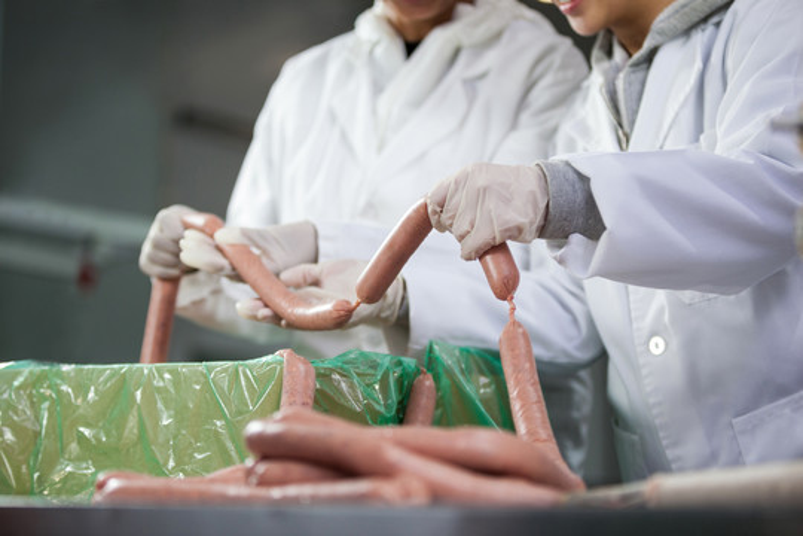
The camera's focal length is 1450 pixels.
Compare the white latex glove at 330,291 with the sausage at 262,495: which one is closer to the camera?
The sausage
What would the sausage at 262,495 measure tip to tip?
205 mm
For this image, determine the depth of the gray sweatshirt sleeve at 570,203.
1199 mm
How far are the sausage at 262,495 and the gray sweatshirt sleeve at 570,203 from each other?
432 mm
